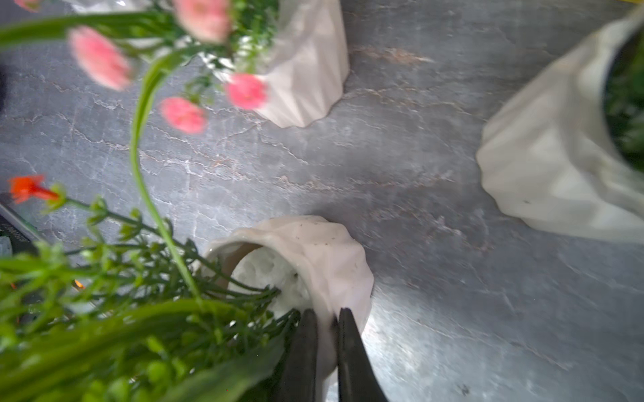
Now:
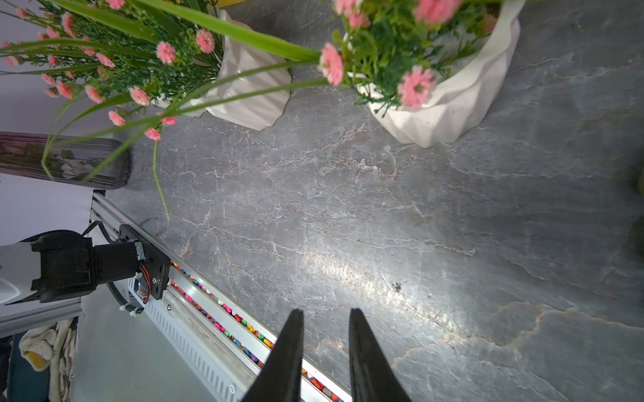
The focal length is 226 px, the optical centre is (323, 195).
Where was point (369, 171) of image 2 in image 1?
[449, 235]
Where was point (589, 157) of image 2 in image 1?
out of view
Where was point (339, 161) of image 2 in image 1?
[406, 209]
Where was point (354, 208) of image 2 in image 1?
[419, 277]
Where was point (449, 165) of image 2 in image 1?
[556, 256]
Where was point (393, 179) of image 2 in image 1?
[481, 254]
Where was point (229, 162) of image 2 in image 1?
[217, 157]
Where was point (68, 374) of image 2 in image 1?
out of view
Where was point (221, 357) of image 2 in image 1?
out of view
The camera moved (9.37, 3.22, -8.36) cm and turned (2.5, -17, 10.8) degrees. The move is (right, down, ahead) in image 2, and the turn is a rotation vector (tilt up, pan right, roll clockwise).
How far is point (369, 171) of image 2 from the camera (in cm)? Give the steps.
Match in image 1: (449, 235)
Lens distortion: small
Without the rotation = (449, 235) rotated by (-2.5, 17, -10.8) degrees = (568, 219)
Parallax in x = 568 - 369 = 199 px
Pixels from centre = 568 - 323 = 245 px
Depth = (focal length · move right - pixels from centre · move ahead) / parallax = (226 · 9.37 - 245 · (-8.36)) / 199 = (2117.62 - (-2048.2)) / 199 = 4165.82 / 199 = 20.9 cm
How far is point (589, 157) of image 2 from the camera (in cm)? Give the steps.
Match in image 1: out of view, so can't triangulate
Depth by eye ≈ 13.9 cm
